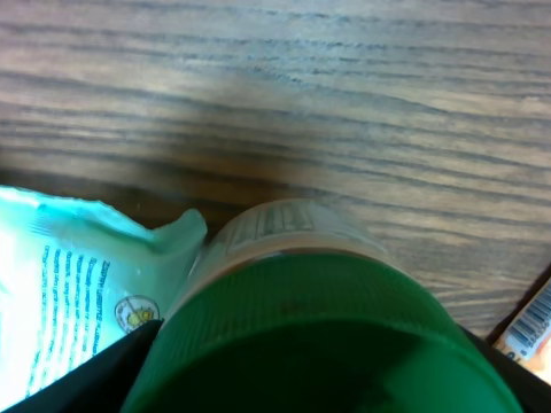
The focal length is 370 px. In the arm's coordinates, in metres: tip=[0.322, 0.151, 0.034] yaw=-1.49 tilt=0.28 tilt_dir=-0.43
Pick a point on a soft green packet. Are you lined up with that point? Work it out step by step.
Soft green packet: at (63, 274)
Going straight down, the gripper lands at: (291, 281)
Offset right in the picture: about -0.064 m
Offset up in the picture: about 0.014 m
Picture right, in the arm's axes = (cos(yaw), sin(yaw)) = (cos(-1.49), sin(-1.49)) = (0.081, -0.997)
Picture up, in the arm's axes = (-sin(yaw), cos(yaw)) = (0.997, 0.081)
Move = offset right * picture right + offset up * picture up = -0.064 * (0.081, -0.997) + 0.014 * (0.997, 0.081) = (0.009, 0.065) m
Target = tip + move = (0.322, 0.151) + (0.009, 0.065) = (0.331, 0.216) m
Distance to move = sqrt(0.009^2 + 0.065^2) = 0.066 m
Lined up (within 0.02 m)? 0.066 >= 0.02, so no
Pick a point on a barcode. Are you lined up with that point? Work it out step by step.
Barcode: at (548, 304)
Going straight down, the gripper lands at: (291, 281)
Offset right in the picture: about 0.093 m
Offset up in the picture: about -0.009 m
Picture right, in the arm's axes = (cos(yaw), sin(yaw)) = (cos(-1.49), sin(-1.49)) = (0.081, -0.997)
Picture up, in the arm's axes = (-sin(yaw), cos(yaw)) = (0.997, 0.081)
Move = offset right * picture right + offset up * picture up = 0.093 * (0.081, -0.997) + (-0.009) * (0.997, 0.081) = (-0.001, -0.093) m
Target = tip + move = (0.322, 0.151) + (-0.001, -0.093) = (0.321, 0.058) m
Distance to move = sqrt((-0.001)^2 + (-0.093)^2) = 0.093 m
Lined up (within 0.02 m)? 0.093 >= 0.02, so no
